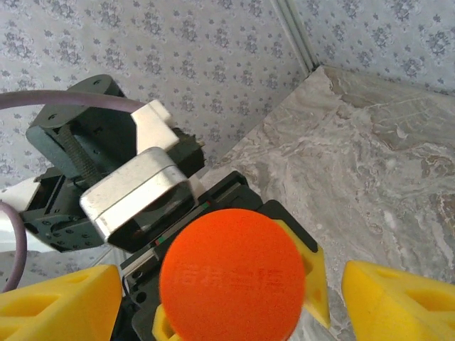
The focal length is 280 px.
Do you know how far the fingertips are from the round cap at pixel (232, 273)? Approximately 0.2 cm.
